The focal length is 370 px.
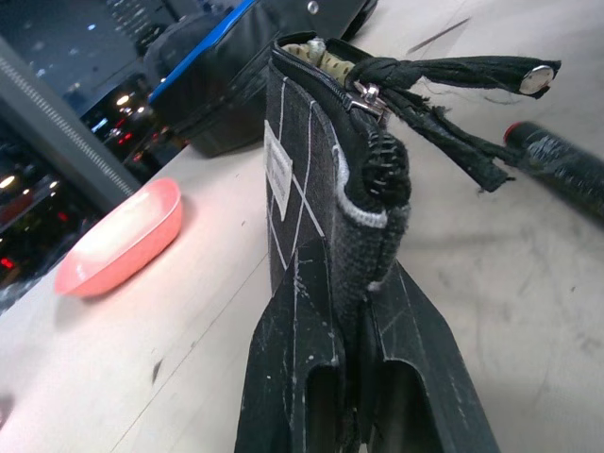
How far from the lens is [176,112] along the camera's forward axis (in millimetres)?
451

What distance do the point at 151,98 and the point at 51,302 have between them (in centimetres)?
26.8

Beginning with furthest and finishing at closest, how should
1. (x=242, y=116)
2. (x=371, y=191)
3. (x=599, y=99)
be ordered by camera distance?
(x=242, y=116), (x=599, y=99), (x=371, y=191)

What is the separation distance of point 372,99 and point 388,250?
0.204 ft

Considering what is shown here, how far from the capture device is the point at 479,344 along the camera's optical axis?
5.06 inches

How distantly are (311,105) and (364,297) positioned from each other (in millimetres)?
65

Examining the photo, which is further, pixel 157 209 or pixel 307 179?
pixel 157 209

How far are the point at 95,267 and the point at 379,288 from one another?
387mm

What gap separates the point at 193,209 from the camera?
39.8 centimetres

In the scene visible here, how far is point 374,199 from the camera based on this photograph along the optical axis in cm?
6.1

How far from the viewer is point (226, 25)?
37.3cm

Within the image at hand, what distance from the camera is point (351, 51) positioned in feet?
0.591

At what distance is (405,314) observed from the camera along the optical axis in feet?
0.210

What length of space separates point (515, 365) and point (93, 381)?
0.252 m

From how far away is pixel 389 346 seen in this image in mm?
59

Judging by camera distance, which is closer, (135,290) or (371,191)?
(371,191)

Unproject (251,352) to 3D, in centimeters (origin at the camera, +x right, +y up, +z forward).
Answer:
(-0.8, -2.1, 6.3)

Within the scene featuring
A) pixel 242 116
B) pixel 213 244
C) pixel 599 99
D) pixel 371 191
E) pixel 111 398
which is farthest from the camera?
pixel 242 116

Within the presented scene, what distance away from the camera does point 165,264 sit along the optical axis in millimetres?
333

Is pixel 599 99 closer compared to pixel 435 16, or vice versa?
pixel 599 99

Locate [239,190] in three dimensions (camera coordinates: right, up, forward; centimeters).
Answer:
(-6.1, 3.9, 37.0)

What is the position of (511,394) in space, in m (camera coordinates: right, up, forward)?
(0.064, -0.050, 0.112)

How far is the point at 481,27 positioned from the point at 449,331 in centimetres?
37.7
